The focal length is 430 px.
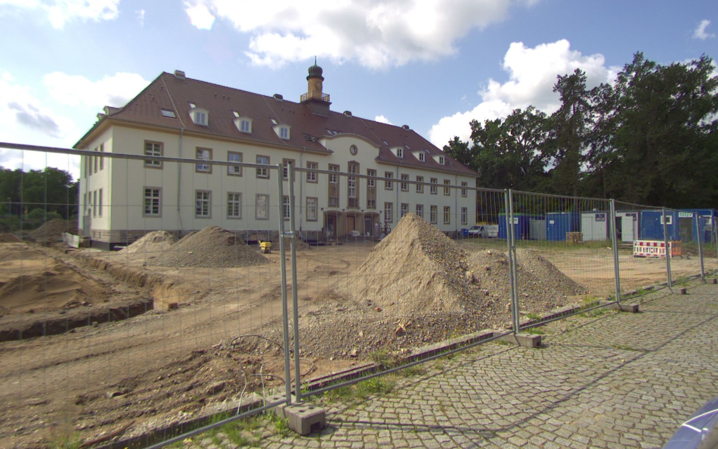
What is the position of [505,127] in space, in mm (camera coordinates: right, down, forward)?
(25970, -16484, 75401)

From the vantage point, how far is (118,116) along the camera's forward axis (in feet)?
110

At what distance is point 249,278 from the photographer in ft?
53.5

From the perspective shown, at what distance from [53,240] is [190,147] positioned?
77.3 feet

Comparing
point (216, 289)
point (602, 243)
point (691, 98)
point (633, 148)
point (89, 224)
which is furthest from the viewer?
point (633, 148)

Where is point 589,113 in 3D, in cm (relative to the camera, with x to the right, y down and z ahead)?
(3206, -1491, 5957)

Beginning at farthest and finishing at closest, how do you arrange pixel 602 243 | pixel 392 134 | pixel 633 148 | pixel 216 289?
1. pixel 392 134
2. pixel 633 148
3. pixel 602 243
4. pixel 216 289

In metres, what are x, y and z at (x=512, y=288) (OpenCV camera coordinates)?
(3.19, 1.27, 8.95)

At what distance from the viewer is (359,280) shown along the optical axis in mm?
12451

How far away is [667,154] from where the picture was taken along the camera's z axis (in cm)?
4842

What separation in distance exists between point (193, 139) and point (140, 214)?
780 centimetres

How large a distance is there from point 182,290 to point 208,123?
95.3ft

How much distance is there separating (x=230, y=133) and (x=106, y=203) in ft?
39.3

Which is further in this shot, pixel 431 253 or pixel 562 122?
pixel 562 122

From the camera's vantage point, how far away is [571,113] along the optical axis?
61.3 meters

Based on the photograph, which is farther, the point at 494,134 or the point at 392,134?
the point at 494,134

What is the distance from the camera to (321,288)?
44.7 feet

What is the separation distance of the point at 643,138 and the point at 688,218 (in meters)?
19.7

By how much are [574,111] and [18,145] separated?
68325 mm

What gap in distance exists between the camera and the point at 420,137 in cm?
6704

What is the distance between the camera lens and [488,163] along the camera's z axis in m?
80.0

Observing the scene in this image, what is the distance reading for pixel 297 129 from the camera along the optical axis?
4770 centimetres
